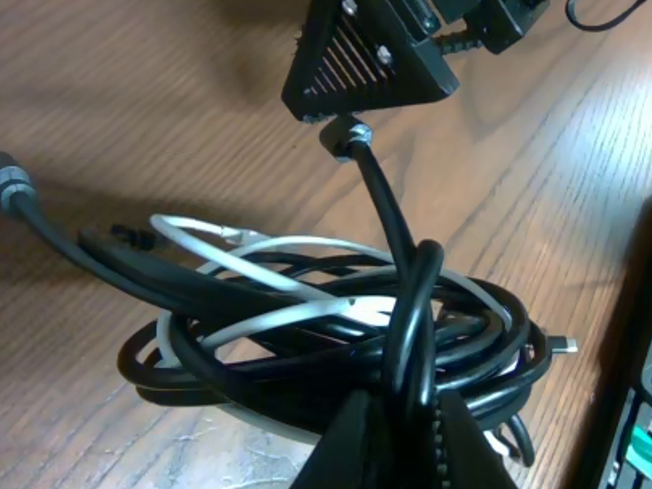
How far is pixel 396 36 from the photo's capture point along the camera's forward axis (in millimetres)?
178

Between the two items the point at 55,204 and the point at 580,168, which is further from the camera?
the point at 580,168

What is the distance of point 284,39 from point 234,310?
0.211m

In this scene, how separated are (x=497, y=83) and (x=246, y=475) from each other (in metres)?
0.292

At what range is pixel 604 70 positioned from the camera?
414 mm

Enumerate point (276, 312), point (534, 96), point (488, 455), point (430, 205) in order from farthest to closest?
1. point (534, 96)
2. point (430, 205)
3. point (276, 312)
4. point (488, 455)

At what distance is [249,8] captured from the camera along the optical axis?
29.3 centimetres

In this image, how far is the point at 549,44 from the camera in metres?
0.392

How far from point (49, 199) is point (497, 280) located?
0.238 m

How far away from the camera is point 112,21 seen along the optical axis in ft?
0.858

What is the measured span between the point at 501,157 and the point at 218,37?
19.0 centimetres

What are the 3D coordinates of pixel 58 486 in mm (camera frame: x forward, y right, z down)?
(212, -98, 90)

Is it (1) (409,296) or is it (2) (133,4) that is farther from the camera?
(2) (133,4)

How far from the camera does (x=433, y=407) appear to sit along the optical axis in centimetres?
8.5

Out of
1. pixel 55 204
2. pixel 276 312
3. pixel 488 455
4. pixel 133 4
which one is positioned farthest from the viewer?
pixel 133 4

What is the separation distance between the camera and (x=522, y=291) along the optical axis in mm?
321

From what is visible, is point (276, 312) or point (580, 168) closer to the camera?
point (276, 312)

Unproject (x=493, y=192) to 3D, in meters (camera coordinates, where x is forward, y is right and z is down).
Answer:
(0.331, 0.109, -0.034)

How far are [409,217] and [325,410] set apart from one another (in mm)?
198

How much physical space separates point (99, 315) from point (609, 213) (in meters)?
0.343

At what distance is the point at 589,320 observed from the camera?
339mm

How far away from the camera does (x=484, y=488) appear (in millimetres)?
60

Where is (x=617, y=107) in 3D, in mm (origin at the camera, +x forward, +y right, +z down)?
(409, 245, -116)
